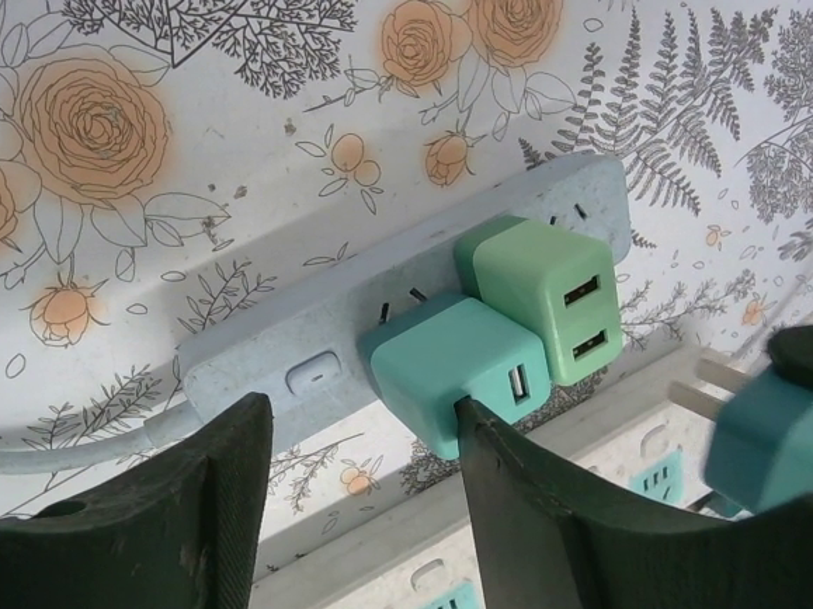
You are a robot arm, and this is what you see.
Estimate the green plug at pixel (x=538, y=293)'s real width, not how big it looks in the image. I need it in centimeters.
3.2 cm
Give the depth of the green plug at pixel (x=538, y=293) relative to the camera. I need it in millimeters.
148 mm
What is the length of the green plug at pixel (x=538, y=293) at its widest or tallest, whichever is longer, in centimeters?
5.5 cm
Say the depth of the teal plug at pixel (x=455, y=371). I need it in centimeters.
14.6 cm
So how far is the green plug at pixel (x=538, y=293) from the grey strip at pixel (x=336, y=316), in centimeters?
6.2 cm
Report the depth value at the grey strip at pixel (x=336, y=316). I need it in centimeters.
17.4 cm
